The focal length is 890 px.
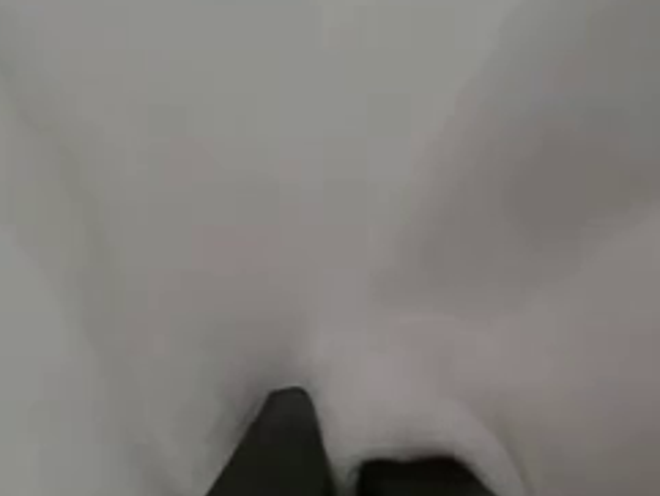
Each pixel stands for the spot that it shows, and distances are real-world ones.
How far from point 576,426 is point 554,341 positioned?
0.012m

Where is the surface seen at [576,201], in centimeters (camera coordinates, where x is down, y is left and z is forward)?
(-0.6, -3.5, 13.1)

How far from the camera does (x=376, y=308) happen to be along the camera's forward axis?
13.3 centimetres

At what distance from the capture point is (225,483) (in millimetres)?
77

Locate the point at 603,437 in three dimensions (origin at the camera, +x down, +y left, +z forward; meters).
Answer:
(0.025, -0.036, 0.122)

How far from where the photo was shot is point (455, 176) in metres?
0.133

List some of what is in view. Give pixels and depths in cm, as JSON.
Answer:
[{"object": "white cloth", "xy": [387, 376], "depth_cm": 12.7}]

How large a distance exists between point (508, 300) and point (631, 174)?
2.5 centimetres

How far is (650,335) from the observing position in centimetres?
12.5

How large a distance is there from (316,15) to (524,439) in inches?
2.74

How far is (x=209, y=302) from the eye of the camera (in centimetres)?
13.6

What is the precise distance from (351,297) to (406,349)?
0.011m

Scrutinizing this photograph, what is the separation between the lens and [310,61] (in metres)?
0.137

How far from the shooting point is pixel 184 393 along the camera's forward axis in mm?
136

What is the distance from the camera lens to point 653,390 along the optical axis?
12.4cm
